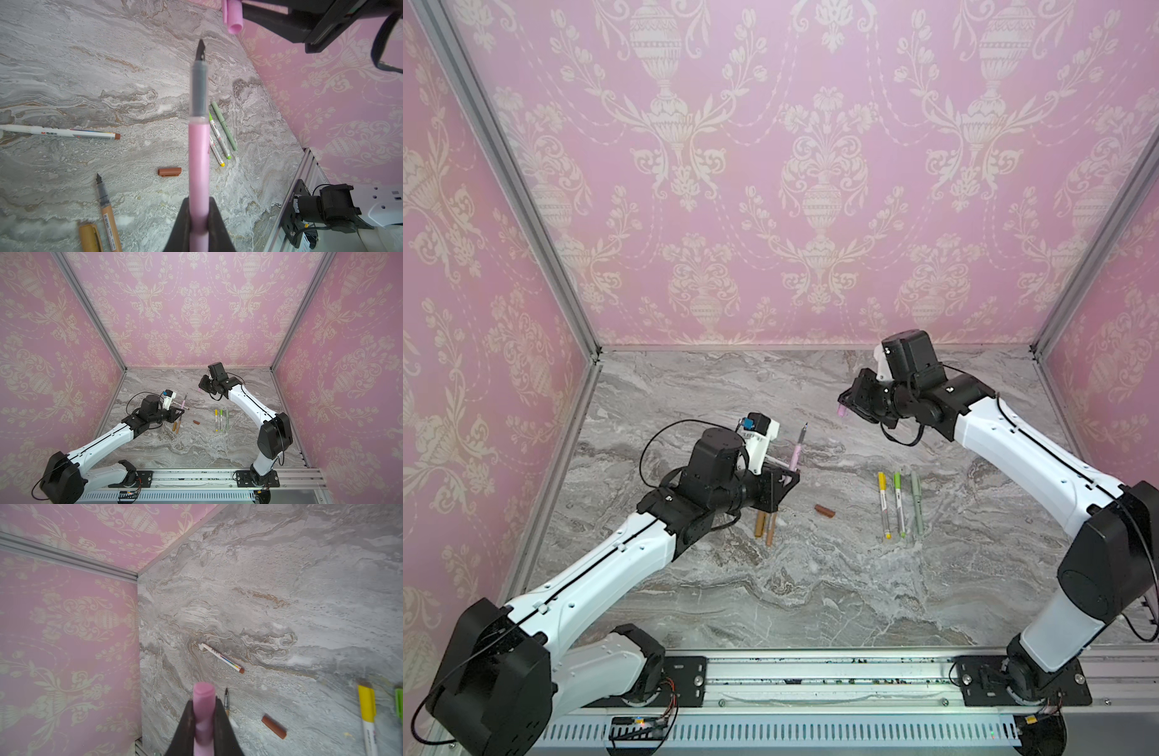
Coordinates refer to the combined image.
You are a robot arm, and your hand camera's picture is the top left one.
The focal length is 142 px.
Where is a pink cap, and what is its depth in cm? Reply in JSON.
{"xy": [235, 15], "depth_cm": 11.9}
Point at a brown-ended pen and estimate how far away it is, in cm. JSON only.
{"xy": [61, 132], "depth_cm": 19.3}
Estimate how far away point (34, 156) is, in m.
0.179
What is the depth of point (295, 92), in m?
0.617
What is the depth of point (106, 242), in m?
0.186
